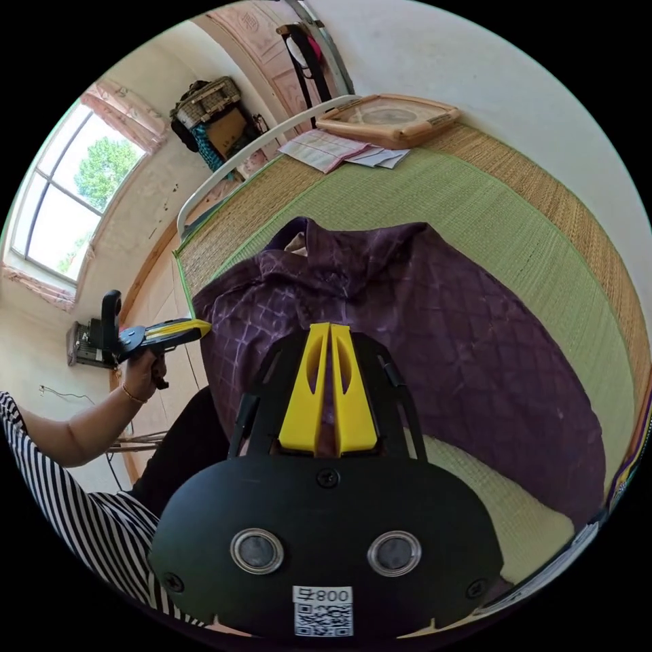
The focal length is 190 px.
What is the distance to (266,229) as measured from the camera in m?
0.388

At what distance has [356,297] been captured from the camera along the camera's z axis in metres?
0.268

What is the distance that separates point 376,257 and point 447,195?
9.22 inches

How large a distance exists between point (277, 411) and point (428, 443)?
0.241 meters

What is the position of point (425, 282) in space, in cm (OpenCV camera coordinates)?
(14.4, -7.1, 24.3)

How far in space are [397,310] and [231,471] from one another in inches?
9.76

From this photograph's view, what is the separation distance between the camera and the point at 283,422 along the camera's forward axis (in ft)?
0.213

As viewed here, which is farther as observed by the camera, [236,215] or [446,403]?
[236,215]

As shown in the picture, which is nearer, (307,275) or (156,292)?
(307,275)

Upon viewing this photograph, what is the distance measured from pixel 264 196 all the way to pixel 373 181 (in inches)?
11.78

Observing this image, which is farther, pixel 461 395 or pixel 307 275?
pixel 307 275

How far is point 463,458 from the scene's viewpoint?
7.28 inches

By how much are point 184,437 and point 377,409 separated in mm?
387

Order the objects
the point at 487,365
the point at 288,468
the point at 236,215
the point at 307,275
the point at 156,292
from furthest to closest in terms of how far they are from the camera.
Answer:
the point at 156,292 → the point at 236,215 → the point at 307,275 → the point at 487,365 → the point at 288,468

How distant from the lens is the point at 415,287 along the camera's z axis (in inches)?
9.63

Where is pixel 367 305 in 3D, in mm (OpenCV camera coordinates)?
(60, -38, 261)

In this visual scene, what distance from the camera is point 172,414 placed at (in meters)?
1.186

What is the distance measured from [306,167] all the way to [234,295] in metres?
0.418

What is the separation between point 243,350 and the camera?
0.305m

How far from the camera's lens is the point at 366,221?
12.25 inches

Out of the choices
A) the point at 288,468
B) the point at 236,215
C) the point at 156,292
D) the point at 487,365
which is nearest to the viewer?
the point at 288,468

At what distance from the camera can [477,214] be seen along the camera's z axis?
239 mm

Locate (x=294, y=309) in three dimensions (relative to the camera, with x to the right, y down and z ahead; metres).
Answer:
(-0.047, -0.036, 0.291)
